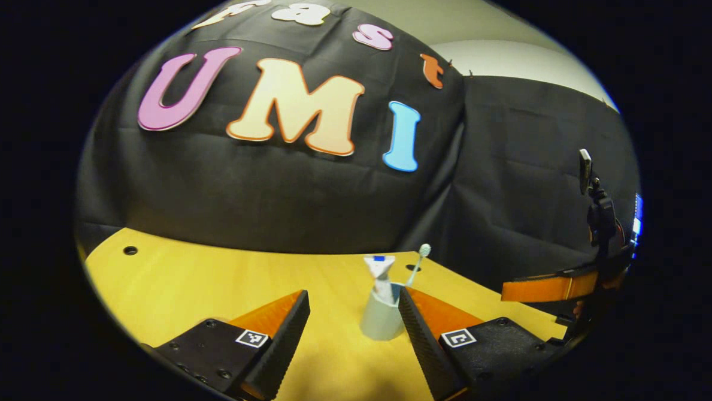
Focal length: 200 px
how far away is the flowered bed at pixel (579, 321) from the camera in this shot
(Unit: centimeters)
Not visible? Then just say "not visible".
not visible
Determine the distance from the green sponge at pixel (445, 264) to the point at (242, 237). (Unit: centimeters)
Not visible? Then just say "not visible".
not visible
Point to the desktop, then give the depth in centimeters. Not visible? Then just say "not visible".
(213, 276), 27.3 cm
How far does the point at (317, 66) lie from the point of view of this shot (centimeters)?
42.6 cm.
